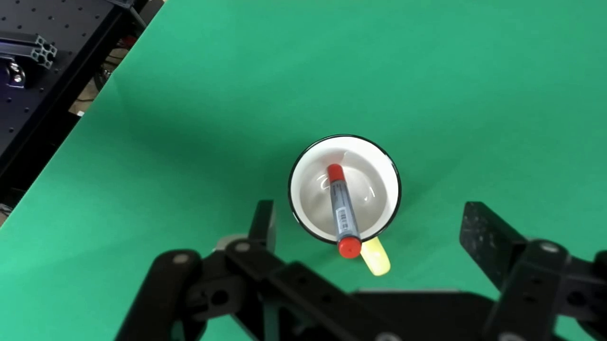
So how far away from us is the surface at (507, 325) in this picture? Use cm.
7.3 cm
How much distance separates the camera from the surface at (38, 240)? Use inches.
15.4 in
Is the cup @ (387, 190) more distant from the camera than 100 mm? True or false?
true
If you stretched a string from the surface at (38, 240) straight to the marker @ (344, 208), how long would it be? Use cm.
35.0 cm
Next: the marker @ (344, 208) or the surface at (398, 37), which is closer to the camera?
the marker @ (344, 208)
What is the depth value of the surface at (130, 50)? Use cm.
44.6 cm
